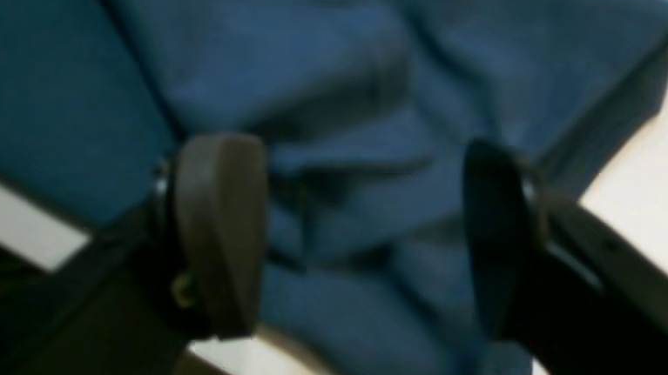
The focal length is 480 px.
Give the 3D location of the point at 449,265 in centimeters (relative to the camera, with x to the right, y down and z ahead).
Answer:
(4.7, 3.2, 19.0)

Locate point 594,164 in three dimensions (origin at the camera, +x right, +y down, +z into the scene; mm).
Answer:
(114, -10, 202)

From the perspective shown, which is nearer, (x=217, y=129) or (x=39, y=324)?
(x=39, y=324)

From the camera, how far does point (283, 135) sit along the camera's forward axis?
18.6cm

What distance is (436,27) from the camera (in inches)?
7.70

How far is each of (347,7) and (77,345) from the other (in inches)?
6.50

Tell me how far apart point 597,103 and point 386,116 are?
0.298 feet

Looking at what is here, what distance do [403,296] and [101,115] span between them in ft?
0.436

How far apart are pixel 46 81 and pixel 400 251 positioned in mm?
145

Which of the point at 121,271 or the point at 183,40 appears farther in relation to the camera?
the point at 183,40

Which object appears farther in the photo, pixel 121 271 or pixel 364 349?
pixel 364 349

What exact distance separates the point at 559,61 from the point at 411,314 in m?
0.124

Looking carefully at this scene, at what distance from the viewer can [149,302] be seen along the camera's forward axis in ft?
0.268

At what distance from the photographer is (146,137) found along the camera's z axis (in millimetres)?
184

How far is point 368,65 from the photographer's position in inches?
7.39

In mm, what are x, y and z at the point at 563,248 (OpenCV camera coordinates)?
(38, 10, 77)

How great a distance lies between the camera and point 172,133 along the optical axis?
187mm

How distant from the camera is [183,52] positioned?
0.185 m

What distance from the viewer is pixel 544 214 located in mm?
81

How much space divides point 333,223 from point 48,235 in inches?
4.03

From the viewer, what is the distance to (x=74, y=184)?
0.579ft
